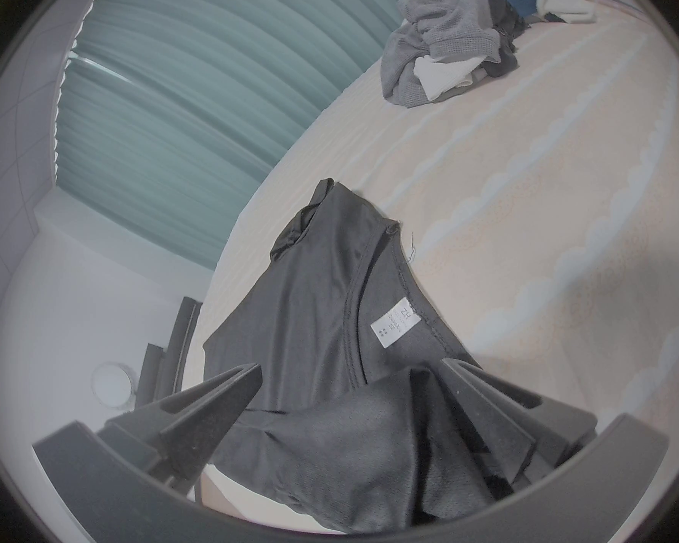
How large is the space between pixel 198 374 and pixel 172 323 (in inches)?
72.24

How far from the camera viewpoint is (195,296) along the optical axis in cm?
202.1

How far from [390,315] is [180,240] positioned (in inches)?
100.95

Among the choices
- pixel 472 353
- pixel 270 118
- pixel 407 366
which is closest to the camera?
pixel 472 353

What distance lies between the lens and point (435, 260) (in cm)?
13.2

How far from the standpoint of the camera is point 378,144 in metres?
0.263

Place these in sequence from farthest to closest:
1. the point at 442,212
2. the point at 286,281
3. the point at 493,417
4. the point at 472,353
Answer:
the point at 286,281 → the point at 442,212 → the point at 472,353 → the point at 493,417

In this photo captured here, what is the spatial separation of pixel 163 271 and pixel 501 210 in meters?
2.752

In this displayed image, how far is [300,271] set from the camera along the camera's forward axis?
0.257m

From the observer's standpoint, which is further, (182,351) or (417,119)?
(182,351)

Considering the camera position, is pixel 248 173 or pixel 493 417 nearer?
pixel 493 417

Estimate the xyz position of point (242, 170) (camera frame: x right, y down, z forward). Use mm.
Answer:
(-808, -833, 1428)

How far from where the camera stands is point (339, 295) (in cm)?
18.0

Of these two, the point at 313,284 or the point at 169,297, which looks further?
the point at 169,297

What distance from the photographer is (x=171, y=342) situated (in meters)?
1.612

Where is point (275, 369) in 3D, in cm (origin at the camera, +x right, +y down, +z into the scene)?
(-7.4, 11.4, 21.0)

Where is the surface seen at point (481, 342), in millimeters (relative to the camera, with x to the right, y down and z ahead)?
(78, 40, 91)

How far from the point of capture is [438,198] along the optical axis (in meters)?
0.149

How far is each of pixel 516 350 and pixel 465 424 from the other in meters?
0.045

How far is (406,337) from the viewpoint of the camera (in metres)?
0.122

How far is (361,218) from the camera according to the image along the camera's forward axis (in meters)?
0.198

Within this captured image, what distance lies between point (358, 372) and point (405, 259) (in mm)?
93

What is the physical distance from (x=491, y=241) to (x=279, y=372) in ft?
0.769
